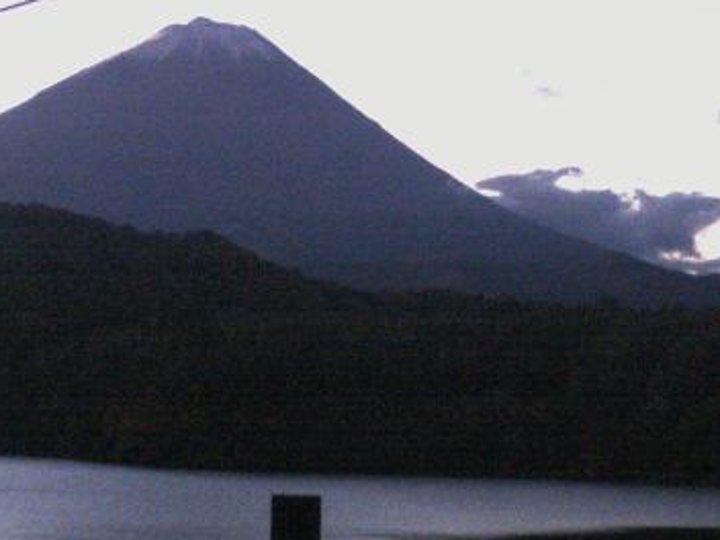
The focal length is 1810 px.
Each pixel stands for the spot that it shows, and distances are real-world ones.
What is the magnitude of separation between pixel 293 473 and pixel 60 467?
873 cm

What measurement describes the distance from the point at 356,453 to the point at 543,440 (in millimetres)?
6909

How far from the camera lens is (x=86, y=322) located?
7492cm

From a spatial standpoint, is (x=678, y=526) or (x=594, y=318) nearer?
(x=678, y=526)

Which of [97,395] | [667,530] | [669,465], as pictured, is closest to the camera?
[667,530]

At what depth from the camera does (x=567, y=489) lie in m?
61.2

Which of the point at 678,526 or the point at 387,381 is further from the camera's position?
the point at 387,381

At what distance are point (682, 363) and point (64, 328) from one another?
1000 inches

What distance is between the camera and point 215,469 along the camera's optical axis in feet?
232

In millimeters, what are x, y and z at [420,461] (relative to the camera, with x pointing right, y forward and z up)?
(2207, 66286, -6987)

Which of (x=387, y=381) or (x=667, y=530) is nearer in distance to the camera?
(x=667, y=530)

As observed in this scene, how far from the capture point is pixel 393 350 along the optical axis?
75151 mm

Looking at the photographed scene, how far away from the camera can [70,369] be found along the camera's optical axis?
239 feet

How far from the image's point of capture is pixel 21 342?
73.7 metres

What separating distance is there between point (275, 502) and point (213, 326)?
56.0 meters

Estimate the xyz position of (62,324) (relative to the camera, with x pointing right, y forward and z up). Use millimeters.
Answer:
(-12252, 74747, -2228)

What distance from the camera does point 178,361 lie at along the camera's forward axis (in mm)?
73339

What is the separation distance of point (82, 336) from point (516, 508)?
2678cm

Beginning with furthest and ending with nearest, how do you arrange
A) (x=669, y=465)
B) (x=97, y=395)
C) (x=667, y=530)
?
(x=97, y=395) > (x=669, y=465) > (x=667, y=530)

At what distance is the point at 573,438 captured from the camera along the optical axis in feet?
217

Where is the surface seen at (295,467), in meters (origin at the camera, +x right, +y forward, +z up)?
(-2.46, 69.43, -7.54)

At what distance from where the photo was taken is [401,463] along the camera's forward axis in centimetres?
6655

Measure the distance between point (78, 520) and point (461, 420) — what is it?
21.3 metres
